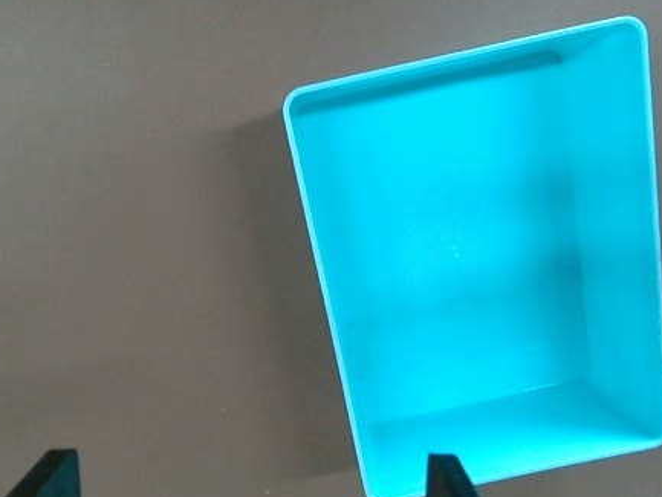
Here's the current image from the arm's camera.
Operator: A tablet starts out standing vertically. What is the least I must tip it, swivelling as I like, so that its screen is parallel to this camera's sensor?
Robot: about 76 deg
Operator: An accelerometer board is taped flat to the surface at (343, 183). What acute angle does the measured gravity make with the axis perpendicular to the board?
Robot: about 0 deg
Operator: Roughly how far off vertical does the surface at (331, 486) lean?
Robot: about 90 deg
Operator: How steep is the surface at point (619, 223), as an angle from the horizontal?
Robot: about 85 deg
